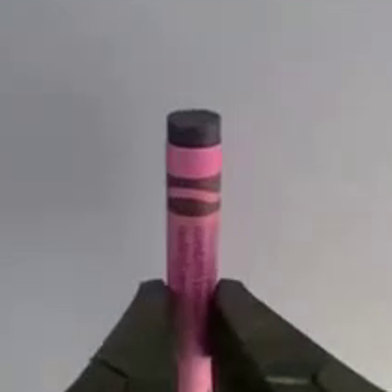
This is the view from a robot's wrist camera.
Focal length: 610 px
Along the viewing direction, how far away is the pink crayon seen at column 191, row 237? 96 millimetres
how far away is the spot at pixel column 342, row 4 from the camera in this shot 136 millimetres
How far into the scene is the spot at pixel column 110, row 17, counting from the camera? 117 millimetres
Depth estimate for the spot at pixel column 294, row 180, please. 148 millimetres
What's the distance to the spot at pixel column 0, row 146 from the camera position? 118 millimetres
